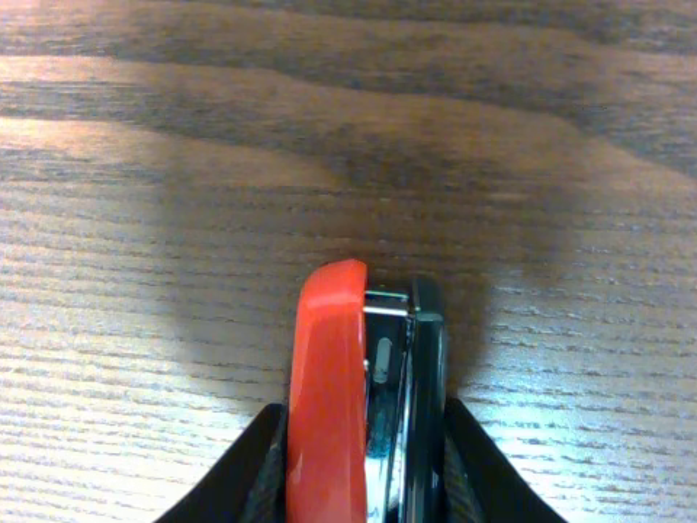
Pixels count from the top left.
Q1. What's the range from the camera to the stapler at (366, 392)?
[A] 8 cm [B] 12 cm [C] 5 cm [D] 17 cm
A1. A

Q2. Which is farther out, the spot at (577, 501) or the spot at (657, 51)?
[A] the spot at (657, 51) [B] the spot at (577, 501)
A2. B

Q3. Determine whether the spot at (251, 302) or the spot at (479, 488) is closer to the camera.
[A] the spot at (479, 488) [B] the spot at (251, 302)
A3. A

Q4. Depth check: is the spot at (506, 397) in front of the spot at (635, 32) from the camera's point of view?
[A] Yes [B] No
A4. B

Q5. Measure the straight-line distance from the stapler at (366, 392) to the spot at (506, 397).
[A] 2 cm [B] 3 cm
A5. B

